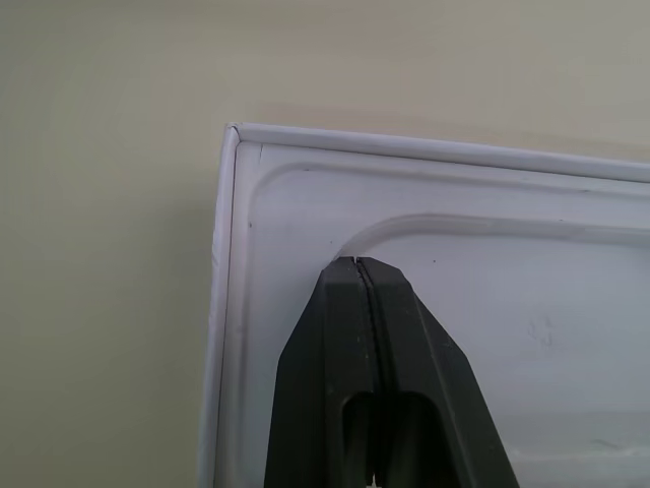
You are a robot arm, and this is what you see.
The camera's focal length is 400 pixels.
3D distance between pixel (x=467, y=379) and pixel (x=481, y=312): 2.0in
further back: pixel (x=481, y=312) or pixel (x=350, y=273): Pixel (x=481, y=312)
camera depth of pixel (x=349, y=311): 2.7in
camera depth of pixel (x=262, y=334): 3.5in
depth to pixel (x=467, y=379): 2.4in
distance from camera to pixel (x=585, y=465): 3.7in
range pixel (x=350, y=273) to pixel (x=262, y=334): 1.0in
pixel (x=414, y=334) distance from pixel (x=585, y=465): 2.7in
